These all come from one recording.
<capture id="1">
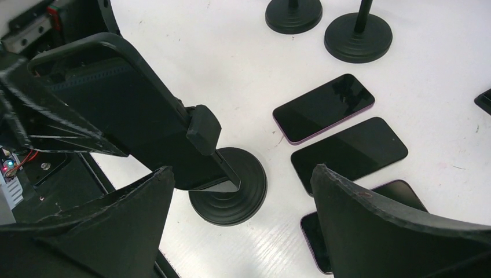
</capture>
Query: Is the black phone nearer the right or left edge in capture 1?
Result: right
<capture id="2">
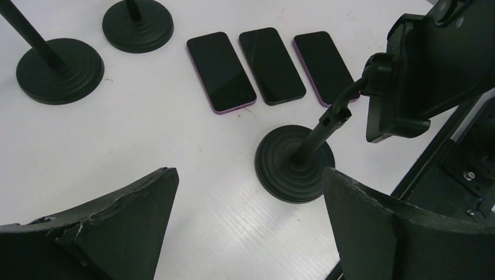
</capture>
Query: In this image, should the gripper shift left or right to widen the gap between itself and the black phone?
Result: left
